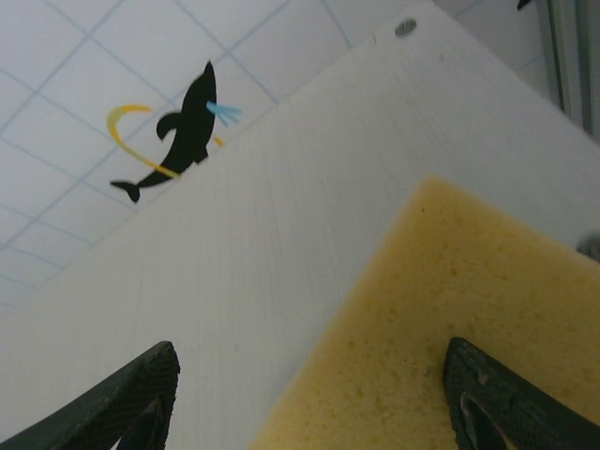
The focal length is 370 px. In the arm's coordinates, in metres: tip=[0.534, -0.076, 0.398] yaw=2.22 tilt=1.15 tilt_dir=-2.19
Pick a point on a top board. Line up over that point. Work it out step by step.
Top board: at (234, 262)
Where the gripper would land: (354, 376)
Offset right in the image ≈ -0.072 m
Offset up in the image ≈ 0.069 m
Image right, in the arm's axes = (cos(yaw), sin(yaw)) = (cos(2.22), sin(2.22)) = (-0.605, 0.797)
Image up, in the arm's axes = (-sin(yaw), cos(yaw)) = (-0.797, -0.605)
Move = offset right × image right + offset up × image up = -0.072 × (-0.605, 0.797) + 0.069 × (-0.797, -0.605) = (-0.011, -0.099) m
New position = tip + move = (0.534, -0.076) + (-0.011, -0.099) = (0.523, -0.175) m
Length of the move = √((-0.011)² + (-0.099)²) = 0.100 m
Lined up before the move (within 0.02 m)? 0.100 ≥ 0.02, so no
